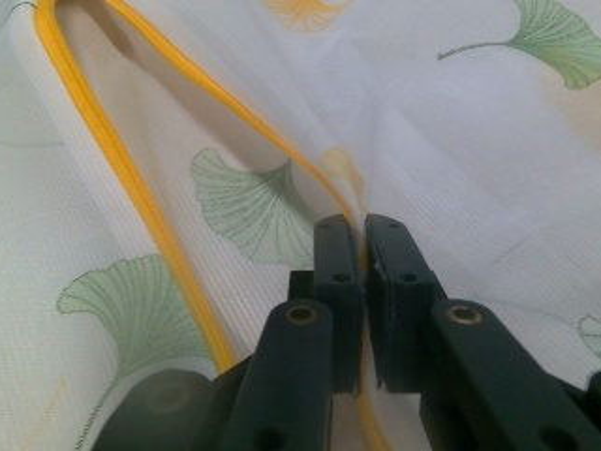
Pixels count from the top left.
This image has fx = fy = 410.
Comparing how far the surface at (x=466, y=55) and the surface at (x=385, y=115) are from the camera, the farther is the surface at (x=466, y=55).
Comparing how far the surface at (x=160, y=44) and the surface at (x=77, y=170) are from the camera, the farther is the surface at (x=160, y=44).
Comparing how far the surface at (x=585, y=64) and the surface at (x=489, y=265) are from the camera, the farther is the surface at (x=585, y=64).
The surface at (x=231, y=74) sits 15 centimeters from the camera.
